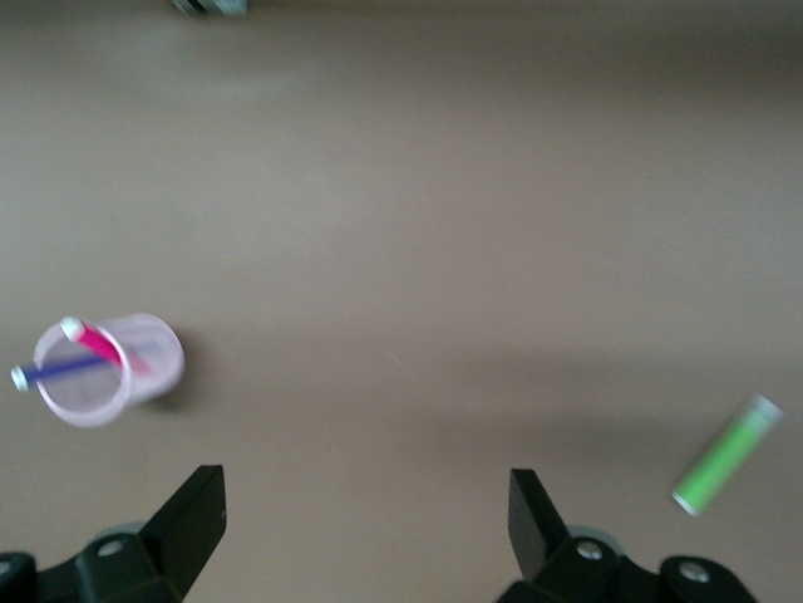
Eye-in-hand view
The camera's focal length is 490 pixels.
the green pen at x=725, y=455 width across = 32 mm
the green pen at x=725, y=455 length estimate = 132 mm
